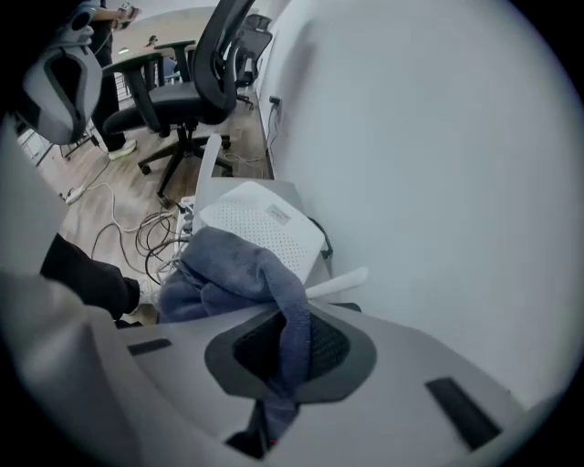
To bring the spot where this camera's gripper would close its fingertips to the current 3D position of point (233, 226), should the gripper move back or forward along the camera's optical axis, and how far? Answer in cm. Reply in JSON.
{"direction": "forward", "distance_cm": 7.3}

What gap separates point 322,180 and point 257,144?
3.242 feet

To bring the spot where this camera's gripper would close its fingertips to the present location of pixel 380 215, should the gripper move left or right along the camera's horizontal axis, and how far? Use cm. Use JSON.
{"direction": "right", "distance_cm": 14.0}

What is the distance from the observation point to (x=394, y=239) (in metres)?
0.171

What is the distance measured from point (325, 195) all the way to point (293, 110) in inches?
16.34

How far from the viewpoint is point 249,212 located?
0.198 m

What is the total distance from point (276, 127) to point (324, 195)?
0.597m

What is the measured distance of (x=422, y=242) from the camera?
134mm

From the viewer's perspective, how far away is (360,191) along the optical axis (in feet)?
0.729

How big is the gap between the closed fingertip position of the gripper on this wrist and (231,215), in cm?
13.9

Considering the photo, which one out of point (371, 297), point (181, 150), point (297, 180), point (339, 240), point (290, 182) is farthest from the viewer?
point (181, 150)

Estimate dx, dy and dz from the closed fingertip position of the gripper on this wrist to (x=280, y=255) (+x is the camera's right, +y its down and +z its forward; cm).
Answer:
(-1.1, -2.3, 7.8)

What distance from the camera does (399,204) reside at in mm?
161

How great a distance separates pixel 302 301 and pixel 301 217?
0.161 m

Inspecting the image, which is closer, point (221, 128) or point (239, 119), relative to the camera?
point (221, 128)

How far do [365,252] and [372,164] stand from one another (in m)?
0.147

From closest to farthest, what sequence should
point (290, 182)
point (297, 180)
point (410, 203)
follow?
point (410, 203)
point (290, 182)
point (297, 180)

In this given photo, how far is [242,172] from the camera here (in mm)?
809

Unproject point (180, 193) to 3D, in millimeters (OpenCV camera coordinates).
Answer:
(-620, -217, 610)

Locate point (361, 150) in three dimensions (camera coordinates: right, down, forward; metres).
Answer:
(0.119, -0.145, 0.206)

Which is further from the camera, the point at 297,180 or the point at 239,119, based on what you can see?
the point at 239,119

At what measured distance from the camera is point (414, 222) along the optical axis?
142 millimetres

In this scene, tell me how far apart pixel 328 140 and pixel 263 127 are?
1.198 m

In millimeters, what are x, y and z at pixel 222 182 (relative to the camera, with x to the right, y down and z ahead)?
(-147, -104, 254)

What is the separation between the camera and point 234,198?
0.660 ft

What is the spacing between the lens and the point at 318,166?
0.333 metres

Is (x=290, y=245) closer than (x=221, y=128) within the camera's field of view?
Yes
